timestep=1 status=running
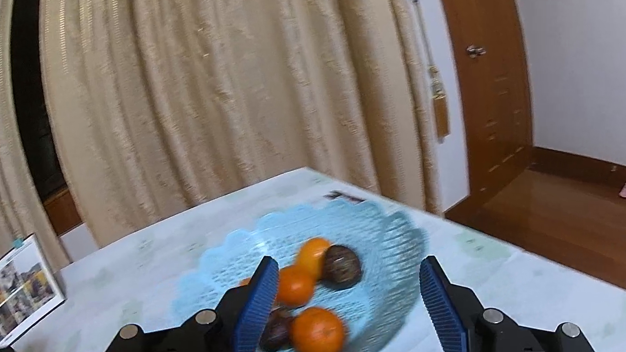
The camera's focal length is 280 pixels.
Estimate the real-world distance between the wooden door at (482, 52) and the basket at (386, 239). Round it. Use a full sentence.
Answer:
The segment joining the wooden door at (482, 52) and the basket at (386, 239) has a length of 1.49 metres.
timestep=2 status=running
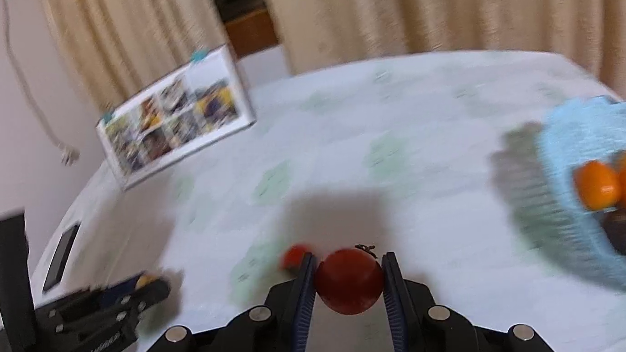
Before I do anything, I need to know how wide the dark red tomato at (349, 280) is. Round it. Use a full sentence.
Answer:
Measured across, the dark red tomato at (349, 280) comes to 0.03 metres.
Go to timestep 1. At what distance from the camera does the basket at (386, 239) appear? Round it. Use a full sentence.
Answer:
The range from the camera to the basket at (386, 239) is 0.25 metres.
